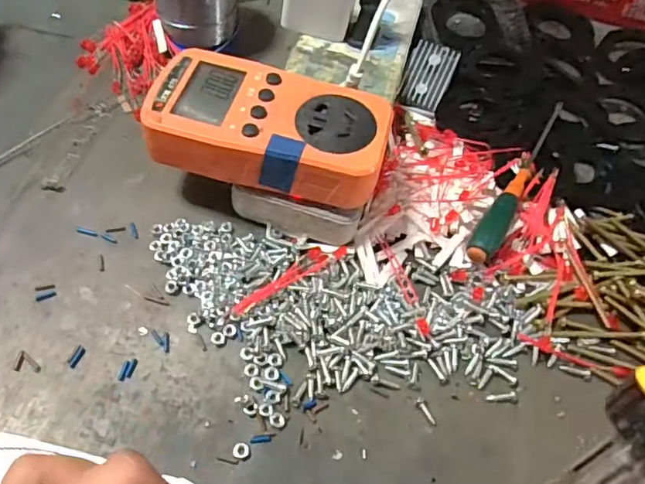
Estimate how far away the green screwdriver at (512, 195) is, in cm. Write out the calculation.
Edge pixels: (563, 106), (469, 260)
Real span across the line of sight ≈ 11.2 cm
Span in the image = √((563 - 469)² + (260 - 106)²) = 180 px
Focal length ≈ 530 px
Depth = focal length × real span / span in the image = 530 × 11.2 / 180 = 33.0 cm
